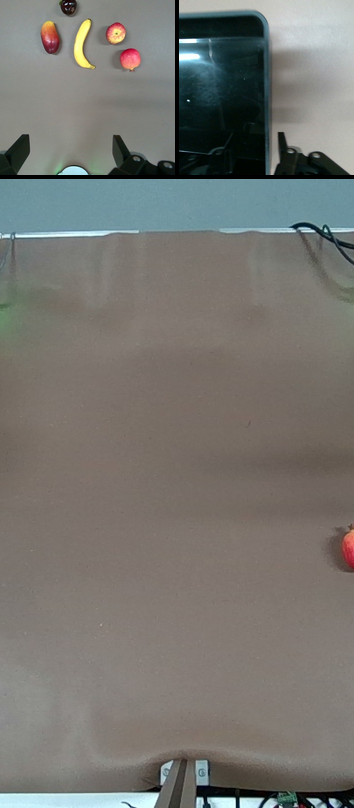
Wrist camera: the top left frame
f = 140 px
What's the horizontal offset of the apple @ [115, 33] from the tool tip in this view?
Right by 13.7 centimetres
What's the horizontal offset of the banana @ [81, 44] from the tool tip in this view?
Right by 1.7 centimetres
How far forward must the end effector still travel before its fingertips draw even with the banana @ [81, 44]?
39.9 centimetres
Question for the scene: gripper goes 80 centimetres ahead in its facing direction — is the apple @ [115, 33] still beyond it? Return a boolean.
False
